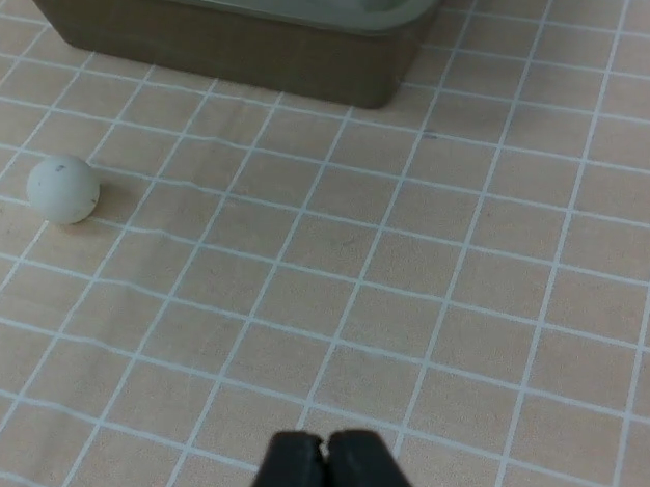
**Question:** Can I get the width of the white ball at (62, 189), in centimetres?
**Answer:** 4 centimetres

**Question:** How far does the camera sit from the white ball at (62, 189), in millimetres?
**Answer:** 532 millimetres

